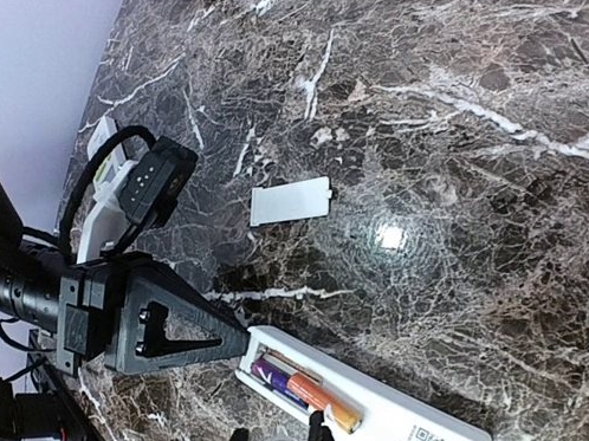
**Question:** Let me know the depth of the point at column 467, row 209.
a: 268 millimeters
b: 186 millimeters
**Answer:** b

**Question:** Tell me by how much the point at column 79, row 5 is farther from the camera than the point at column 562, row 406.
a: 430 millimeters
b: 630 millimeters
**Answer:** a

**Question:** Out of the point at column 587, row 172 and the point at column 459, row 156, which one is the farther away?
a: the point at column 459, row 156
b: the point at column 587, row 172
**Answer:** a

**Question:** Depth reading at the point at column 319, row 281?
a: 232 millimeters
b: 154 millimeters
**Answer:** a

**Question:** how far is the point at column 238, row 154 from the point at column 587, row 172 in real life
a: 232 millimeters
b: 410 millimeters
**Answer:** a

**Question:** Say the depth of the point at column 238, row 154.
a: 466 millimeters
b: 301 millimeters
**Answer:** b

